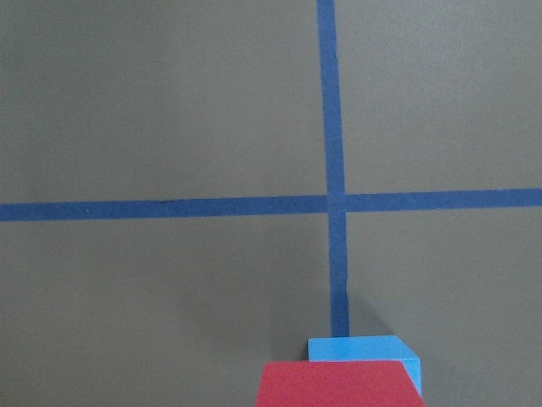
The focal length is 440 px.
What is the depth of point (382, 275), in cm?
24.1
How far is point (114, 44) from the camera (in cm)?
24.8
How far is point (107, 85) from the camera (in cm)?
24.7
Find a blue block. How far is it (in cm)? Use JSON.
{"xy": [380, 347], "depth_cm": 21.8}
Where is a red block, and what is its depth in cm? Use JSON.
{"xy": [364, 402], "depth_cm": 13.8}
